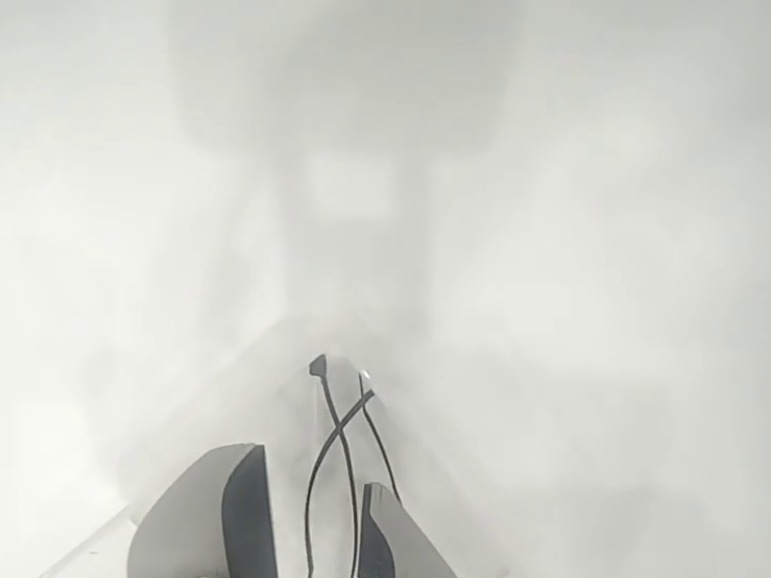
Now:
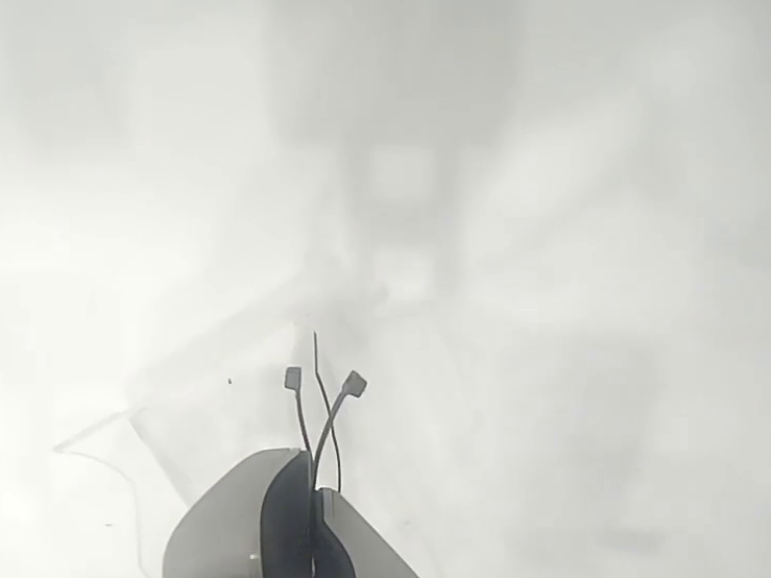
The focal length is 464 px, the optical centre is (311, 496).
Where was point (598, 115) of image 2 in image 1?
out of view
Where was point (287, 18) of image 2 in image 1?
out of view
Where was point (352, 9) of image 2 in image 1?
out of view
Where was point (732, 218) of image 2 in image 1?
out of view
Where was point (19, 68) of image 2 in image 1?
out of view
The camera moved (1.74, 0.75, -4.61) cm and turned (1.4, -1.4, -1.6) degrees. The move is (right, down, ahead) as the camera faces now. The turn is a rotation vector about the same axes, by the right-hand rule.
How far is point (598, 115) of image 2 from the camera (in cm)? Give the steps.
In image 1: out of view, so can't triangulate
Depth by eye: about 13.6 cm
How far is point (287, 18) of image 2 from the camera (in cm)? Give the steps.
In image 1: out of view, so can't triangulate
Depth by eye: about 14.0 cm
